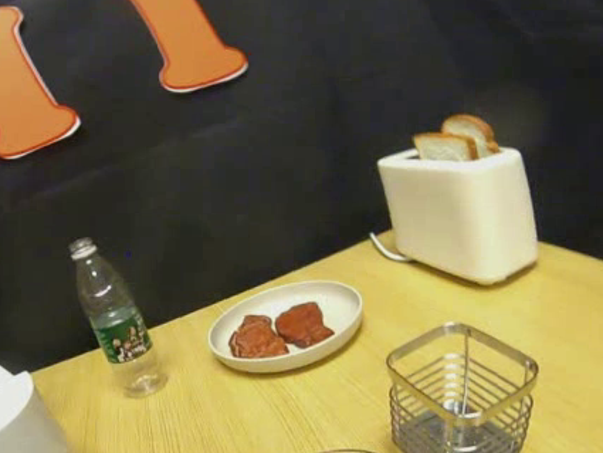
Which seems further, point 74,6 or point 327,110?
point 327,110

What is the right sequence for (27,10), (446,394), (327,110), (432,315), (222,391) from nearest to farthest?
(446,394) < (222,391) < (432,315) < (27,10) < (327,110)

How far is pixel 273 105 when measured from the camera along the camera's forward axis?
79.1cm

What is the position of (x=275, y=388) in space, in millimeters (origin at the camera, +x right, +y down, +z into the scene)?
(-19, 195, 472)

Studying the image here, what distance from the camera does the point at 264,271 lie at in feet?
2.688

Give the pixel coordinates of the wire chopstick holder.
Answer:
[460, 408]

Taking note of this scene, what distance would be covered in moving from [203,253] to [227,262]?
0.154ft

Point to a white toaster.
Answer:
[458, 205]

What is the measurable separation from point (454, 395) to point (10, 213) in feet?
2.267

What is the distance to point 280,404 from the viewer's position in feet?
1.440

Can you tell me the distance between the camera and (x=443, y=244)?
59.1 centimetres

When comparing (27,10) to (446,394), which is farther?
(27,10)

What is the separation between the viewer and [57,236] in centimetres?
66.4

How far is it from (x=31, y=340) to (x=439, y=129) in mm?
952

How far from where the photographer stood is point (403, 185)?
2.073 feet

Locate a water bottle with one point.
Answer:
(117, 320)

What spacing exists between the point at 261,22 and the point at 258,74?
0.398 ft

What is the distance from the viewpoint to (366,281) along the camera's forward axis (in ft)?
2.281

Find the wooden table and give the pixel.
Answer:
(578, 323)

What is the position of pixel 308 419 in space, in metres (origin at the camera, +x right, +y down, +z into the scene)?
(0.020, 0.199, 0.401)

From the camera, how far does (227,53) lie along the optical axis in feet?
2.460
